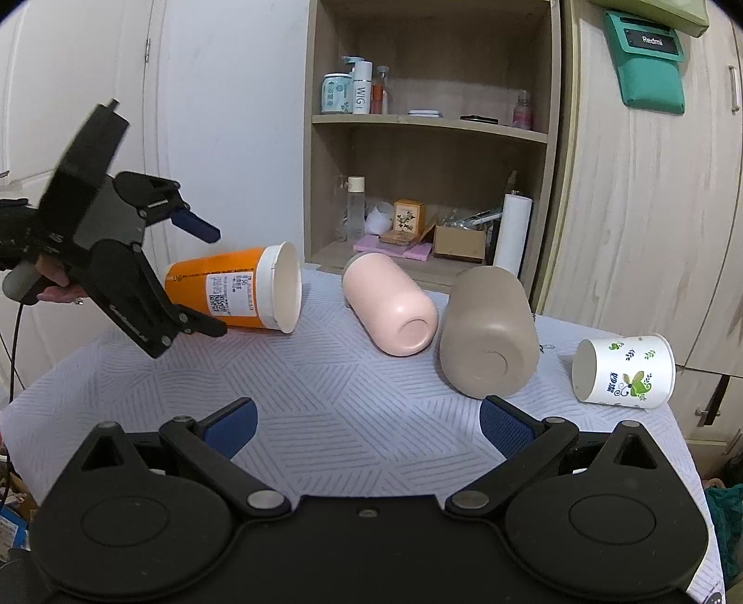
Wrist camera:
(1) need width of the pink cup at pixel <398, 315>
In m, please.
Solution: about 0.056 m
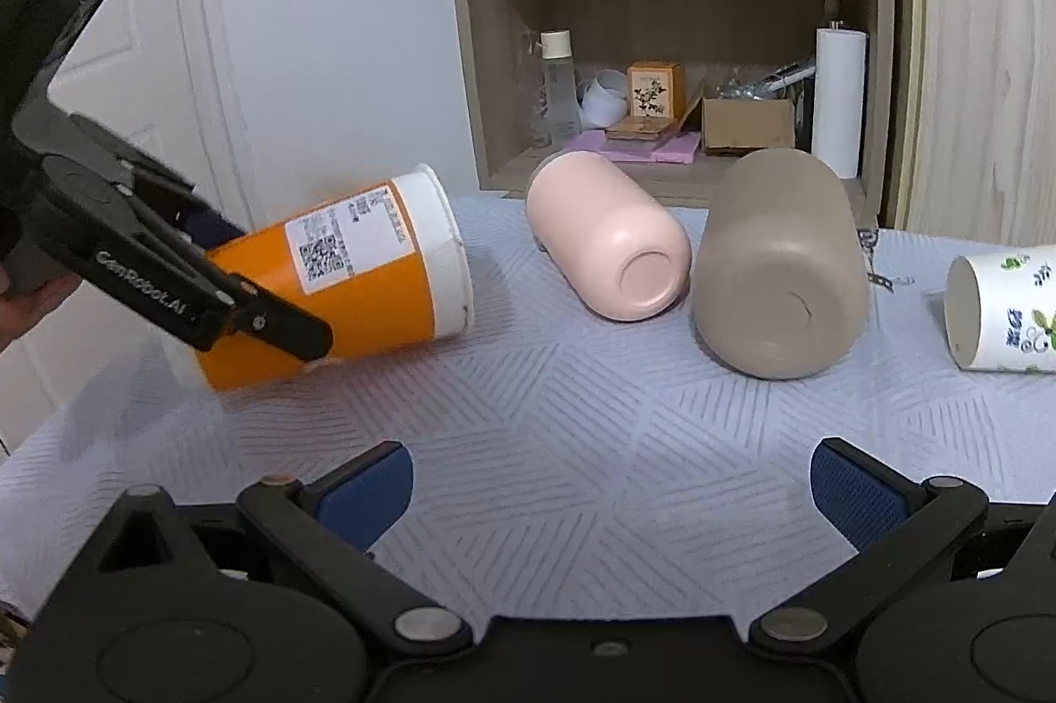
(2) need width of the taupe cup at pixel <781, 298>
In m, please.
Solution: about 0.069 m
